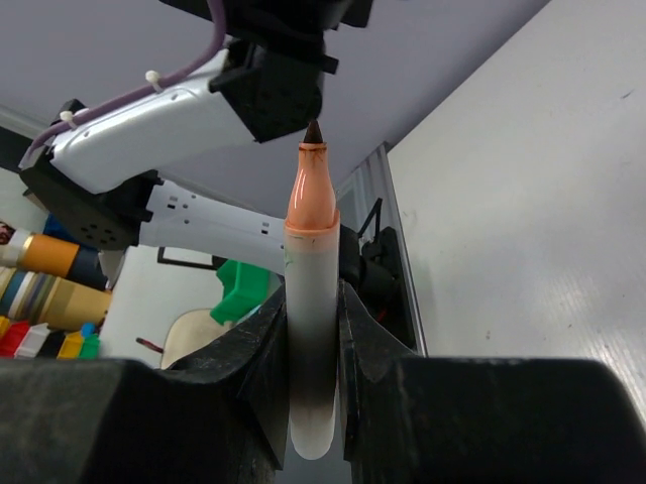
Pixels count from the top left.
How far does the spot at <405, 50> sit from the spot at <433, 24>?
A) 5.3 cm B) 9.1 cm C) 1.8 cm D) 3.1 cm
Answer: A) 5.3 cm
So is the spot at <616, 337> further from the camera than 70 cm, would you say?
A) Yes B) No
Answer: B) No
What's the depth of the spot at <433, 24> in this frame?
A) 15.8 cm B) 30.3 cm C) 8.3 cm D) 57.8 cm
Answer: D) 57.8 cm
From this vantage point, how far off is the spot at <86, 334>?
A) 213.2 cm B) 323.1 cm
Answer: A) 213.2 cm
Tell me how far into the scene the spot at <265, 367> sits, measured from the camera.
A) 4.3 cm B) 11.7 cm C) 19.3 cm D) 7.1 cm
Answer: D) 7.1 cm
